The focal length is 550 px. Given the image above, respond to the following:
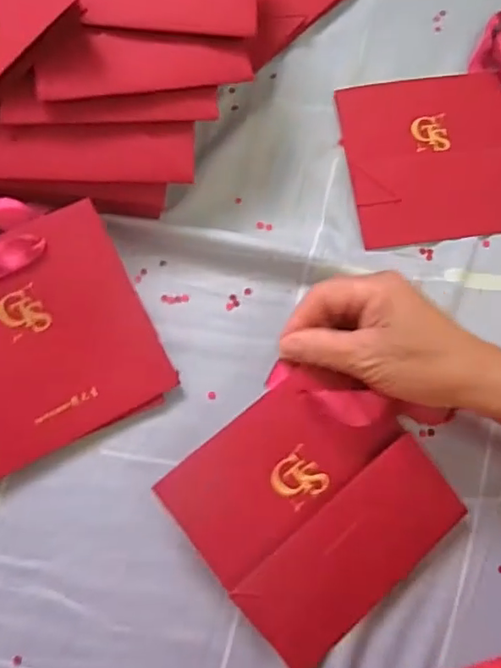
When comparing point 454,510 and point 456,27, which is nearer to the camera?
point 454,510

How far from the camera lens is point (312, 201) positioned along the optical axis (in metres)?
0.415

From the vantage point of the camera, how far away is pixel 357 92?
17.05 inches

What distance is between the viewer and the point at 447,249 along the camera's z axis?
0.406 m

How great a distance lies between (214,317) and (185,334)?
0.024m

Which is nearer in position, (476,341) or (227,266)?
(476,341)

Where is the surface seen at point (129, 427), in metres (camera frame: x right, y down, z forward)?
(-0.080, 0.061, 0.380)

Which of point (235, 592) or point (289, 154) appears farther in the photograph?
point (289, 154)

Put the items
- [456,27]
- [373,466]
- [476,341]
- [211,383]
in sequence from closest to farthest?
1. [476,341]
2. [373,466]
3. [211,383]
4. [456,27]

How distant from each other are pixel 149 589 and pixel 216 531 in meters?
0.073

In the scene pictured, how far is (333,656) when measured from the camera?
34.7 cm

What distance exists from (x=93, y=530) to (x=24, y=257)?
0.588ft

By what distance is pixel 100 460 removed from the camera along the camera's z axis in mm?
375

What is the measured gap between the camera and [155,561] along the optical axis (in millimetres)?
368

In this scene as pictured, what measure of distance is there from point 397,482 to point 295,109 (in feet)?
0.958

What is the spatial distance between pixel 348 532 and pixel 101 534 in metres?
0.156

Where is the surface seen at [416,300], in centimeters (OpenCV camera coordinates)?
(9.6, -1.9, 31.2)

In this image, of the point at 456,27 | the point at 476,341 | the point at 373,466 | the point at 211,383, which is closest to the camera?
the point at 476,341

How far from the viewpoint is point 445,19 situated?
456mm

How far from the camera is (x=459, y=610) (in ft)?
1.185

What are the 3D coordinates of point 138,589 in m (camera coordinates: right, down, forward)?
(-0.069, 0.157, 0.365)

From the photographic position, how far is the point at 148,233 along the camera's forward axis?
41.0cm

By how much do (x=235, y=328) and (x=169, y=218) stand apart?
9.9 cm
